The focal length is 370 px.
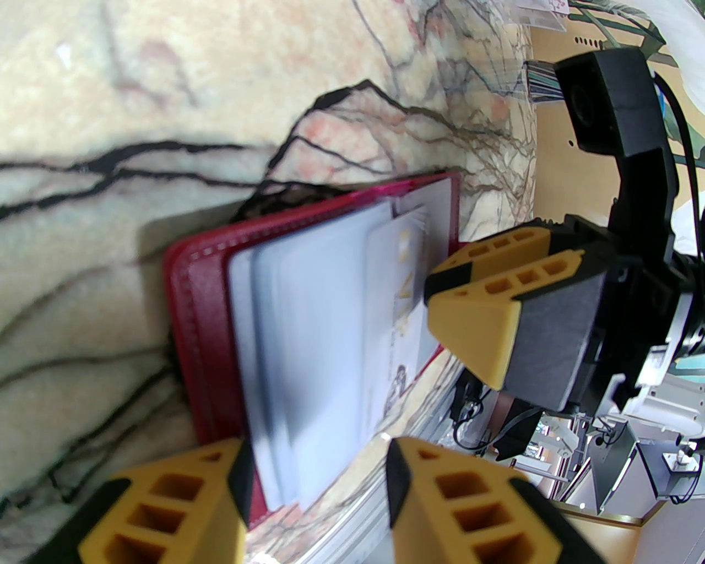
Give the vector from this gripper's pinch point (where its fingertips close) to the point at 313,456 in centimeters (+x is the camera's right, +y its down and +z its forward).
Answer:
(0.3, 1.6, 1.9)

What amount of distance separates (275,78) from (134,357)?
0.229 ft

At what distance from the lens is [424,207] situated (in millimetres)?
140

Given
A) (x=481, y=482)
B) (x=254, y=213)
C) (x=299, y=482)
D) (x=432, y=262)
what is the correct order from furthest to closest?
(x=432, y=262)
(x=299, y=482)
(x=254, y=213)
(x=481, y=482)

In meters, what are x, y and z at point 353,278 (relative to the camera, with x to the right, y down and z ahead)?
(0.009, 0.002, 0.105)

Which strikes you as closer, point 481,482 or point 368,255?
point 481,482

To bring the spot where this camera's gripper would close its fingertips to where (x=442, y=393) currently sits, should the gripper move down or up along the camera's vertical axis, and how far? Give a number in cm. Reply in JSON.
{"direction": "down", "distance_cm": 4.9}

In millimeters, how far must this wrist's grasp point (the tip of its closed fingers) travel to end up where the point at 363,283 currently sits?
49

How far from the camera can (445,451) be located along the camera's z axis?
0.075 meters

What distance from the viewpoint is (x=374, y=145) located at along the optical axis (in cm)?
11.6

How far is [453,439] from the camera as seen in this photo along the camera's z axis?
1.167 feet

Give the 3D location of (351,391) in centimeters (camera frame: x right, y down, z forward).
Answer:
(1.1, 4.1, 12.1)

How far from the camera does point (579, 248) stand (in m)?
0.113

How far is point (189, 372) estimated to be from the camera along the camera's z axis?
0.230 feet

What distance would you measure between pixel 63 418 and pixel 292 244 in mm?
62

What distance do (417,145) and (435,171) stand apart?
0.079 feet

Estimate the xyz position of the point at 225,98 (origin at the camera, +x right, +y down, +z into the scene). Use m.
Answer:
(-0.020, -0.036, 0.069)

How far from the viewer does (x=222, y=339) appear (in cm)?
7.4

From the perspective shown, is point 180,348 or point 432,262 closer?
point 180,348

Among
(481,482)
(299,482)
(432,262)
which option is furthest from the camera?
(432,262)

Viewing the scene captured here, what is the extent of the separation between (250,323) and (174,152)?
3.9 cm

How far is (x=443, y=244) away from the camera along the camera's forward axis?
0.544 ft

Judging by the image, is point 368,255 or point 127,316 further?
point 368,255

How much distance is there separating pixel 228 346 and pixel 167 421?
0.081 feet

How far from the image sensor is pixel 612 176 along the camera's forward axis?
442 mm

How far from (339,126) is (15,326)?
0.094 m

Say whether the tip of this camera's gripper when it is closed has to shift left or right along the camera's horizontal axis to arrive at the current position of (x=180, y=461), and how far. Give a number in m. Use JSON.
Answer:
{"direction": "left", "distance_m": 0.027}
